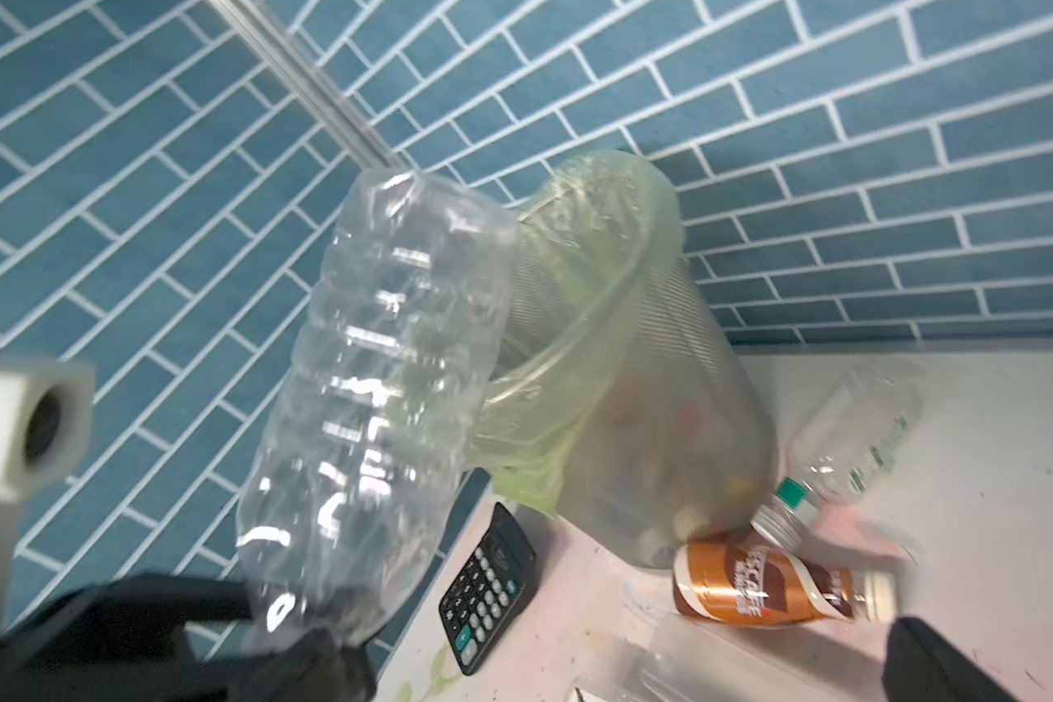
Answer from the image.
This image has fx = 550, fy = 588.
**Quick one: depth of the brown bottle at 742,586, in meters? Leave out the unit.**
0.429

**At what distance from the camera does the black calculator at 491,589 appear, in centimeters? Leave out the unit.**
63.4

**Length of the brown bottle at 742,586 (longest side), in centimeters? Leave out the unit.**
16.3

